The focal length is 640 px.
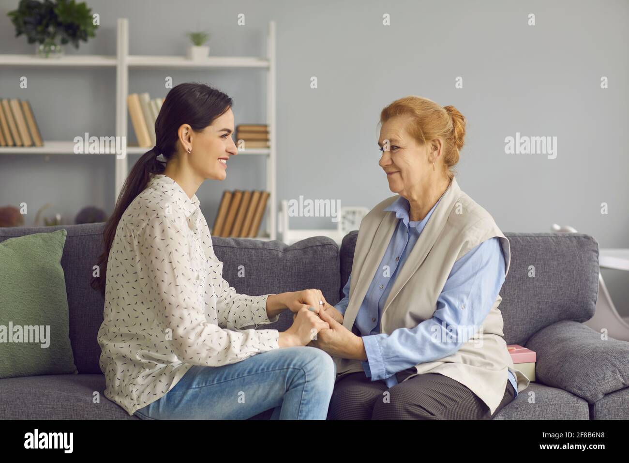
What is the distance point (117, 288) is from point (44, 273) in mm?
536

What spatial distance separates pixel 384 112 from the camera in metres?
1.88

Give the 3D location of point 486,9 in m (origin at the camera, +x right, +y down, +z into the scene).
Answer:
(1.04, -1.34, 3.85)

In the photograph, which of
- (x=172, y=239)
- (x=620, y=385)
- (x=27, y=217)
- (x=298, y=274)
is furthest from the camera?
(x=27, y=217)

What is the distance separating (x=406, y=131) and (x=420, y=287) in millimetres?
451

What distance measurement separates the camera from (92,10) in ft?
12.3

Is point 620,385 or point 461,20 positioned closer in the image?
point 620,385

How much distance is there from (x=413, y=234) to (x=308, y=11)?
2422 mm

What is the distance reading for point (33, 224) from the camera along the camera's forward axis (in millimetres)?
3742

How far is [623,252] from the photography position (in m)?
3.09

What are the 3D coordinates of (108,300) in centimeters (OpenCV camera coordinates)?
(-50, 17, 154)

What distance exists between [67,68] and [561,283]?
3010mm

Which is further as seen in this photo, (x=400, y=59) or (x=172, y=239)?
(x=400, y=59)

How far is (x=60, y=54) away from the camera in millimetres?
3570

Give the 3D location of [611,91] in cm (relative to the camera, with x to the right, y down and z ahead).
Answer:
(181, -85, 389)

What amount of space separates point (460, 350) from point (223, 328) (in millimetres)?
674

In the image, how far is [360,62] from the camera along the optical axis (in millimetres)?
3846

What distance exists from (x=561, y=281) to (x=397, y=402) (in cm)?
84

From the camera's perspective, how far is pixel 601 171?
154 inches

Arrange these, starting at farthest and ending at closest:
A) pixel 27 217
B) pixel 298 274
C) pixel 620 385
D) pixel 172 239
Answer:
pixel 27 217 → pixel 298 274 → pixel 620 385 → pixel 172 239

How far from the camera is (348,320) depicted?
5.88ft

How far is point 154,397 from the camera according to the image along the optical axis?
4.80ft
